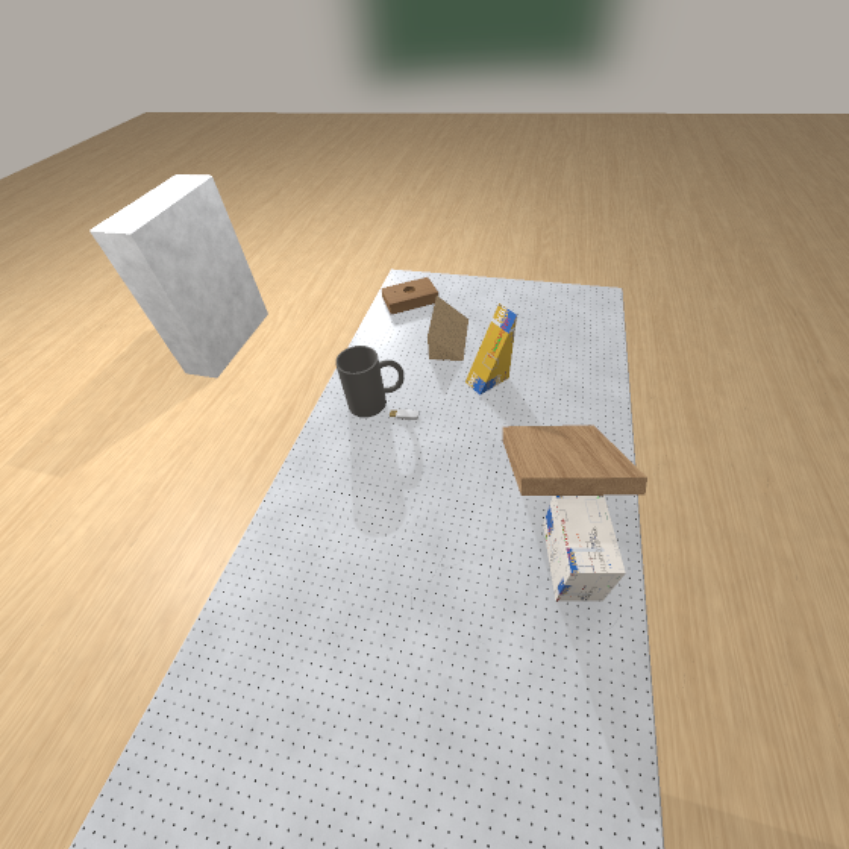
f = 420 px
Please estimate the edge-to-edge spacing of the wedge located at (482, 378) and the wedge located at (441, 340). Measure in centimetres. about 4.5 centimetres
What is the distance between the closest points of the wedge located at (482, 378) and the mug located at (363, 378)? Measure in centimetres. about 11.5 centimetres
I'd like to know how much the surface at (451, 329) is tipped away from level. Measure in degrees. about 40 degrees
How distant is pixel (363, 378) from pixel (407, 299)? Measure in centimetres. about 30.7 centimetres
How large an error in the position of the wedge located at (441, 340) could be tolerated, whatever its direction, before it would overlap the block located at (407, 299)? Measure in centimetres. about 5.0 centimetres
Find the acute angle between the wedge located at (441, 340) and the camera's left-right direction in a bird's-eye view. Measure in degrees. about 82 degrees
